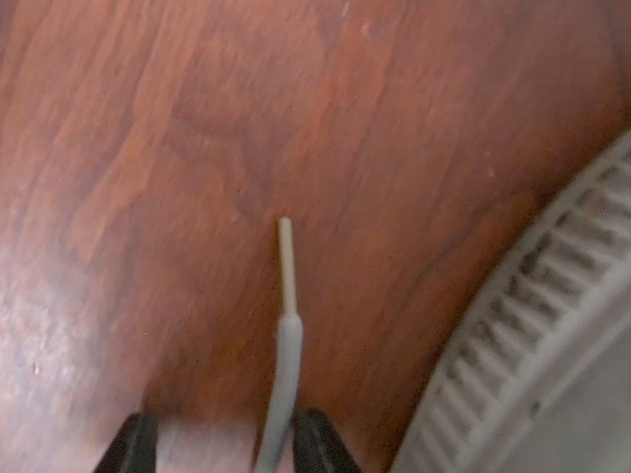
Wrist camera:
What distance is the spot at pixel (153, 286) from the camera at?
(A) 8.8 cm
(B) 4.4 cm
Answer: (A)
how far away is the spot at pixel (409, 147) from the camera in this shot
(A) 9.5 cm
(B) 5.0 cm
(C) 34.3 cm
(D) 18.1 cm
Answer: (A)
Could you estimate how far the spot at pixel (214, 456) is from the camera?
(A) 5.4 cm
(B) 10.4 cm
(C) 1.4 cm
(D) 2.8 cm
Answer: (B)
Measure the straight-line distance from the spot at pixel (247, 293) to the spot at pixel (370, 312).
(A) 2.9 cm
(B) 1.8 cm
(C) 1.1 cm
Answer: (A)
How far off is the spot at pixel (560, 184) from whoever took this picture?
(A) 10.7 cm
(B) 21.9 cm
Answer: (A)
